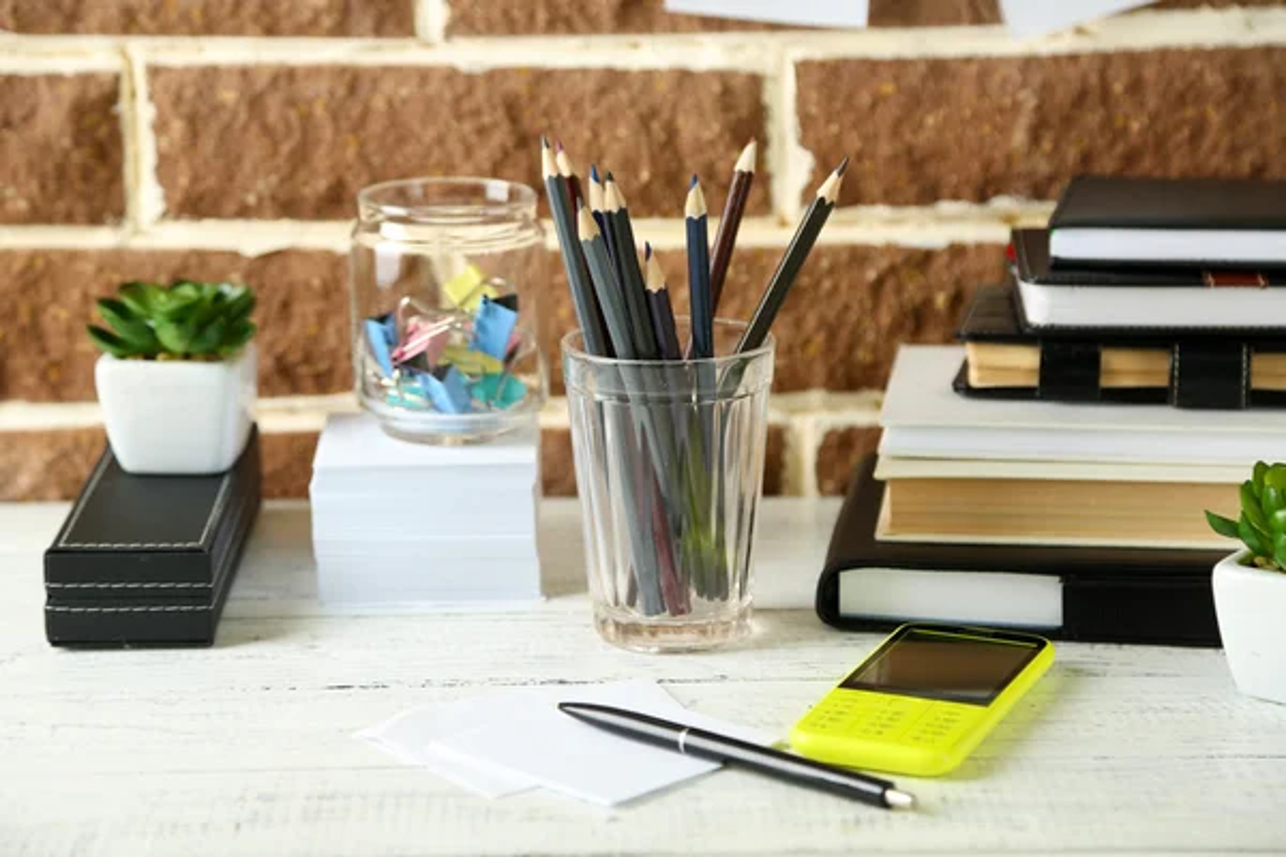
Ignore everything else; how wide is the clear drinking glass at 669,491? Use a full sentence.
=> A grasp on the clear drinking glass at 669,491 requires a jaw opening of about 6.9cm.
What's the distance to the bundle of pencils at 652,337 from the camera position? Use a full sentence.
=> The bundle of pencils at 652,337 sits 104.3cm from the camera.
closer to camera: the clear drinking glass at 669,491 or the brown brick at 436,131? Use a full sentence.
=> Between the clear drinking glass at 669,491 and the brown brick at 436,131, the one closer to the camera is the clear drinking glass.
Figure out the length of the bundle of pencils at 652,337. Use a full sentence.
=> In the real world, the longest dimension of the bundle of pencils at 652,337 is about 16.8cm.
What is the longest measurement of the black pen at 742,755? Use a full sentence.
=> Measured end to end, the black pen at 742,755 is approximately 12.7cm.
